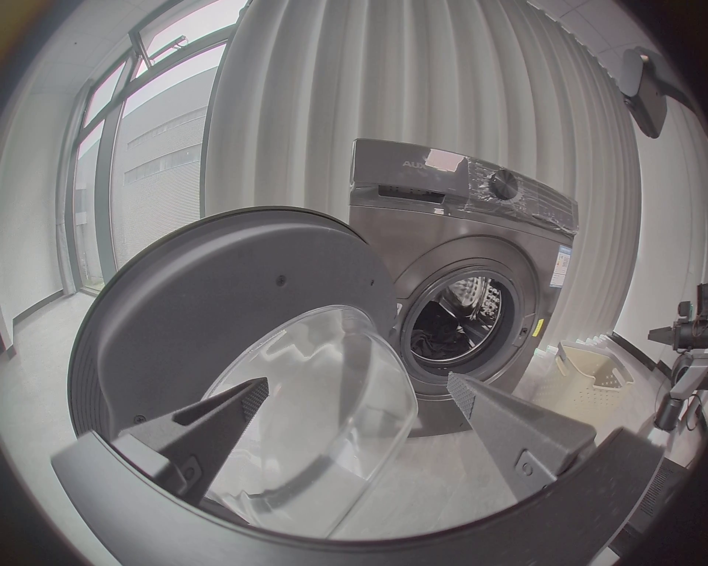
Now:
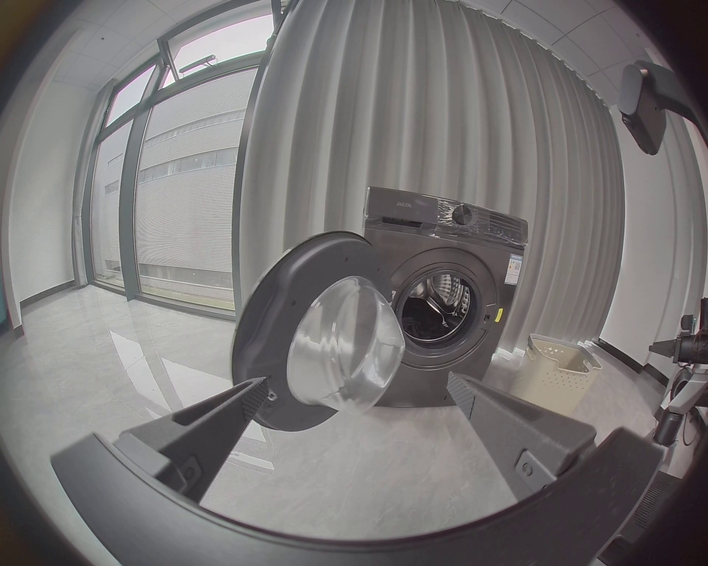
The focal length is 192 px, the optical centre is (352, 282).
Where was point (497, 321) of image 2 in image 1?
[535, 335]
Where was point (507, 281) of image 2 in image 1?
[552, 283]
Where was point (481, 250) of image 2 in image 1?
[527, 239]
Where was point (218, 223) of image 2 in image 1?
[188, 216]
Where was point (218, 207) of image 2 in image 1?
[187, 197]
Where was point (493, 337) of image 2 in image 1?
[527, 354]
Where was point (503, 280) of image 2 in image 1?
[549, 281]
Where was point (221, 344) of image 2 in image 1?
hidden
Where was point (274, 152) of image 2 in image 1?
[242, 123]
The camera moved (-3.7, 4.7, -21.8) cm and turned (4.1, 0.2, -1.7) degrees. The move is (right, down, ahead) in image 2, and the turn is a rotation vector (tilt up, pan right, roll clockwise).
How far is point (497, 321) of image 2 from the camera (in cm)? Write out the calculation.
Same point in image 1: (535, 335)
Lens distortion: too large to triangulate
Depth by eye ≈ 60.8 cm
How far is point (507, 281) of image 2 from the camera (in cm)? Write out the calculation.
Same point in image 1: (552, 283)
Lens distortion: too large to triangulate
Depth by eye ≈ 56.8 cm
